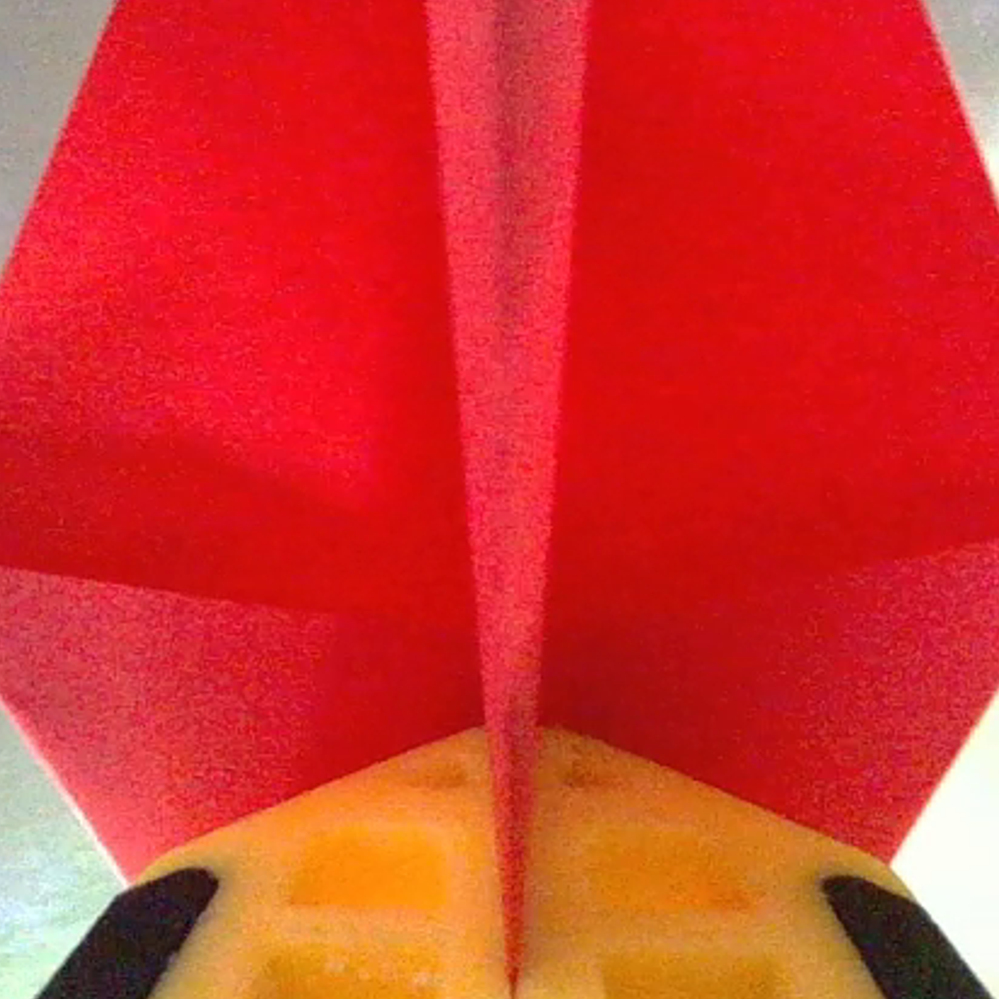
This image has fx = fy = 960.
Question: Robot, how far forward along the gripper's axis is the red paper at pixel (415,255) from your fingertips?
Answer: 12 mm.

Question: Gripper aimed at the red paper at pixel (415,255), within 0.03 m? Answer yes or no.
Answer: No.

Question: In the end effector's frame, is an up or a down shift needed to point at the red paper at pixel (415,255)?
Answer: Up.

